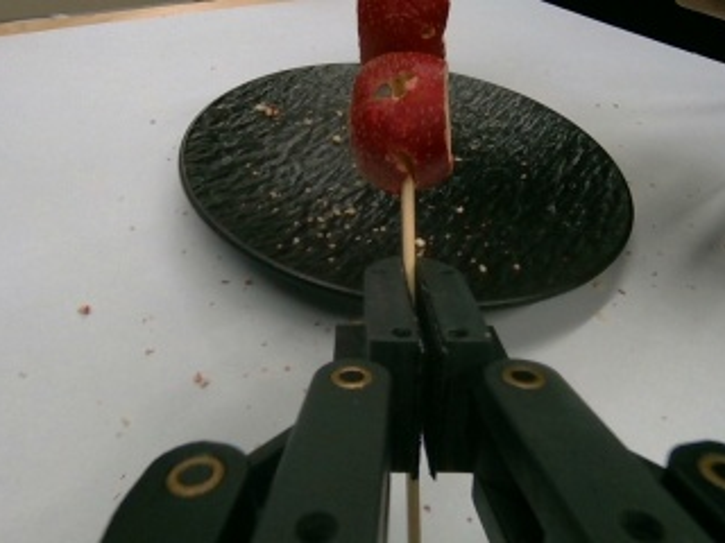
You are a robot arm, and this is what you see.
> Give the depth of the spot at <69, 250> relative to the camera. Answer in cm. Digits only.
19.7
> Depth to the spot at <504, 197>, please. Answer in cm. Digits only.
23.8
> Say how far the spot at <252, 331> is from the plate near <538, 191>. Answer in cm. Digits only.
15.4
